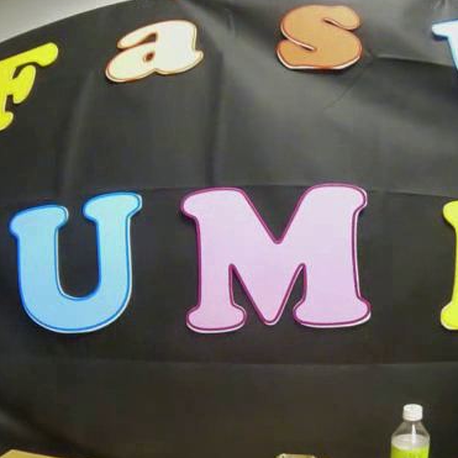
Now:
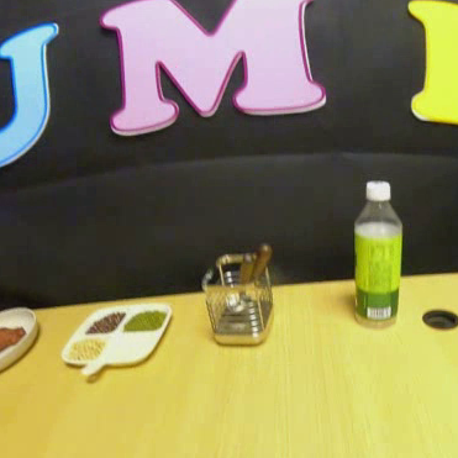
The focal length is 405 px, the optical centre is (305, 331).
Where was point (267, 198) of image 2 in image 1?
[316, 397]
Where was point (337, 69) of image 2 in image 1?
[380, 280]
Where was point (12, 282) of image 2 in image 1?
[81, 438]
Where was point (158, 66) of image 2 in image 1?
[231, 268]
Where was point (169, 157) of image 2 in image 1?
[236, 357]
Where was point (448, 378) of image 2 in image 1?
out of view
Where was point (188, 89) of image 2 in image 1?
[255, 297]
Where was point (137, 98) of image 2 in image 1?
[211, 298]
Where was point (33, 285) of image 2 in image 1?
[100, 445]
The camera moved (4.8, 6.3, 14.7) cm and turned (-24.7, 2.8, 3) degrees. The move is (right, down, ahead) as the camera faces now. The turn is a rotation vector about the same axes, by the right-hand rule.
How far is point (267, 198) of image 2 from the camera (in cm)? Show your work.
Match in image 1: (316, 397)
Lens distortion: too large to triangulate
Depth by eye ≈ 67.6 cm
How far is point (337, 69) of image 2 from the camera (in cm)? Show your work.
Match in image 1: (380, 280)
Lens distortion: too large to triangulate
Depth by eye ≈ 54.4 cm
